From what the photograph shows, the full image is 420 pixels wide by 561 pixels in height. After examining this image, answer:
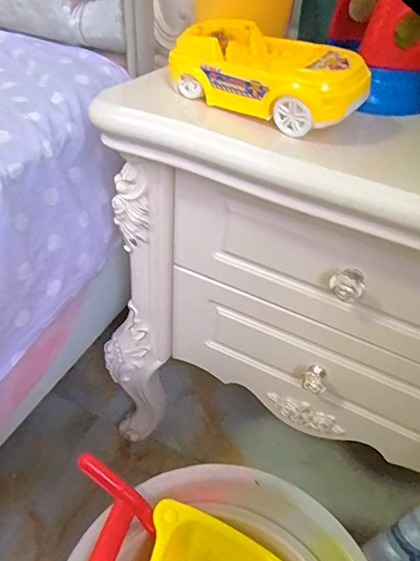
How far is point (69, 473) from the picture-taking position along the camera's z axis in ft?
2.69

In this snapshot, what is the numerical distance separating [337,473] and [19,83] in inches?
33.42

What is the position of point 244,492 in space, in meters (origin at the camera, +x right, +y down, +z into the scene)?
(0.041, 0.247, 0.526)

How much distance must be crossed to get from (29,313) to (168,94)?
0.31 m

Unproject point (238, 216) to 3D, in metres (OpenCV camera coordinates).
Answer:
(0.031, -0.069, 0.486)

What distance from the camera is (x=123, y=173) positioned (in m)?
0.51

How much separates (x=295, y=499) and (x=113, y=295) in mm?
408

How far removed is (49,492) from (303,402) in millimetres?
500

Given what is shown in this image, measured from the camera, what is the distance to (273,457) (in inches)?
33.91

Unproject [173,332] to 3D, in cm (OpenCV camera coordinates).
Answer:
(-5.3, 7.5, 65.1)

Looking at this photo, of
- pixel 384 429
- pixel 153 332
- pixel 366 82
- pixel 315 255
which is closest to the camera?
pixel 366 82

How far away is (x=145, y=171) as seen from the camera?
1.586 feet

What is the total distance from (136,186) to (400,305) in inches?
12.11

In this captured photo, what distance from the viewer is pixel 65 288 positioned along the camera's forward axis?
1.986 feet

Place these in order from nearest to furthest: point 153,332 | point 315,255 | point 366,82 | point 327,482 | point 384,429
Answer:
point 366,82
point 315,255
point 384,429
point 153,332
point 327,482

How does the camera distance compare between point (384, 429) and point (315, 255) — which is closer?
point (315, 255)

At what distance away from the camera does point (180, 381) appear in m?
0.93

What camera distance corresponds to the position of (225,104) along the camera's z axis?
420mm

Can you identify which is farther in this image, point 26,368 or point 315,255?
point 26,368

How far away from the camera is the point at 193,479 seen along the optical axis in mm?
524

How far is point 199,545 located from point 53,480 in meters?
0.41

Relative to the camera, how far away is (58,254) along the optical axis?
58.6 centimetres

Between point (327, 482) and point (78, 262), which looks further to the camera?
point (327, 482)
